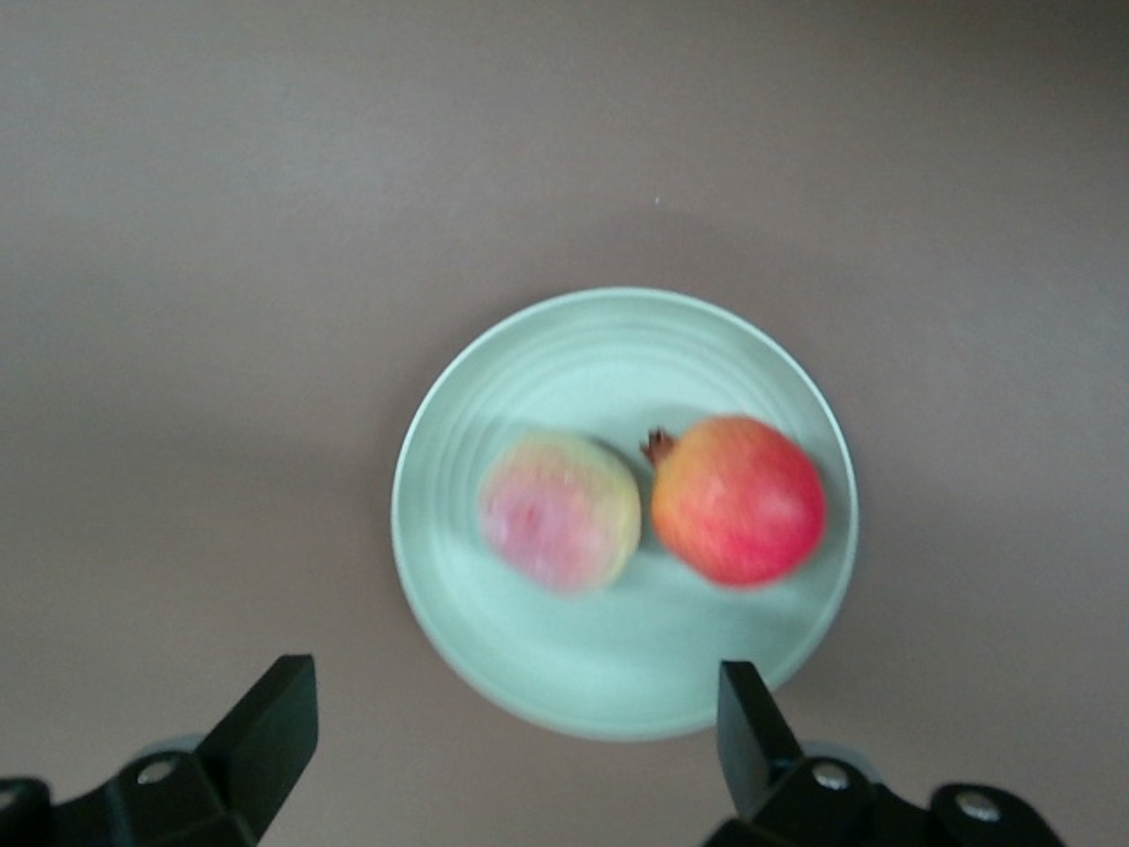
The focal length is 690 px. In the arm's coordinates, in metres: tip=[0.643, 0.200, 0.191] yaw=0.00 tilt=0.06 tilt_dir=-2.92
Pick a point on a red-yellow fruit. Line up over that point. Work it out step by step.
Red-yellow fruit: at (738, 507)
Spot straight below the gripper: (559, 526)
Offset right in the image ≈ 0.075 m
Offset up in the image ≈ 0.009 m
Image right, in the arm's axes = (cos(yaw), sin(yaw)) = (cos(0.00), sin(0.00)) = (1.000, 0.000)
Image up, in the arm's axes = (-sin(yaw), cos(yaw)) = (0.000, 1.000)
Move = offset right · image right + offset up · image up = 0.075 · (1.000, 0.000) + 0.009 · (0.000, 1.000) = (0.075, 0.009) m
Target = tip + move = (0.643, 0.200) + (0.075, 0.009) = (0.718, 0.209) m
Distance to move = √(0.075² + 0.009²) = 0.076 m
Lined up to begin with (within 0.02 m)? 0.076 ≥ 0.02, so no
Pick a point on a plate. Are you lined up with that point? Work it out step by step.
Plate: at (609, 366)
Spot straight below the gripper: (559, 526)
Offset right in the image ≈ 0.022 m
Offset up in the image ≈ 0.066 m
Image right, in the arm's axes = (cos(yaw), sin(yaw)) = (cos(0.00), sin(0.00)) = (1.000, 0.000)
Image up, in the arm's axes = (-sin(yaw), cos(yaw)) = (0.000, 1.000)
Move = offset right · image right + offset up · image up = 0.022 · (1.000, 0.000) + 0.066 · (0.000, 1.000) = (0.022, 0.066) m
Target = tip + move = (0.643, 0.200) + (0.022, 0.066) = (0.665, 0.266) m
Distance to move = √(0.022² + 0.066²) = 0.070 m
Lined up (within 0.02 m)? 0.070 ≥ 0.02, so no
